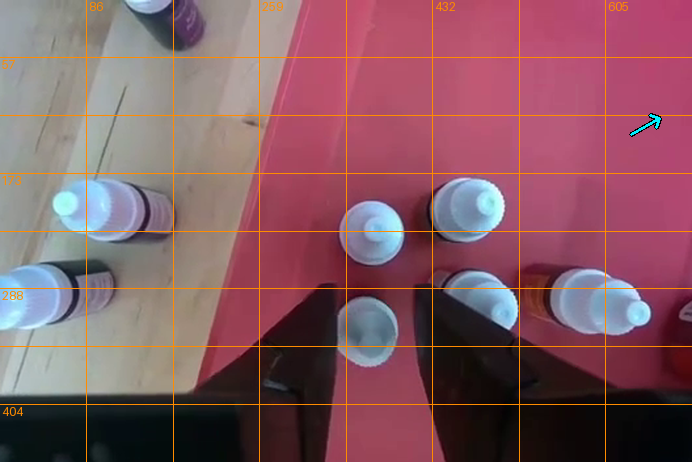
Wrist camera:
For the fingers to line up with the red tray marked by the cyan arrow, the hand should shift 105 millimeters right.
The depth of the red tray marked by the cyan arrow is 154 millimeters.
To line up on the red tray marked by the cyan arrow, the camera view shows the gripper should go up.
